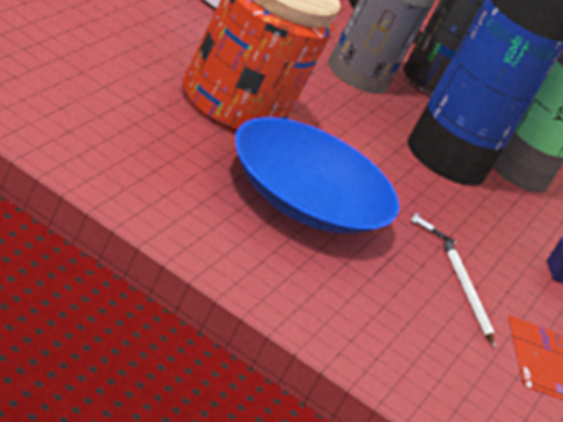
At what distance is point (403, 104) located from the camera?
1.443 metres

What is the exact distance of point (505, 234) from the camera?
1.320 meters

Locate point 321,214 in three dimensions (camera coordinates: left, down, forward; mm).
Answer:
(-30, 2, 1206)

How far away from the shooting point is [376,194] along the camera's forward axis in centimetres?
123.9

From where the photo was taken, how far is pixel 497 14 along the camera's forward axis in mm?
1294

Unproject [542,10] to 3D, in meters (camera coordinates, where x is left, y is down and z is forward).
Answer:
(-0.207, -0.160, 1.274)

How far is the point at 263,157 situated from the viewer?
123.0 cm

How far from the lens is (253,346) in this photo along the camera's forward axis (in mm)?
1061

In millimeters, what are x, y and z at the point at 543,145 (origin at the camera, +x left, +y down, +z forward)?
(-226, -56, 1384)

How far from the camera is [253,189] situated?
3.938 feet

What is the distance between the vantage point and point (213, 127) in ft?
4.107

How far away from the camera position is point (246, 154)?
3.968ft
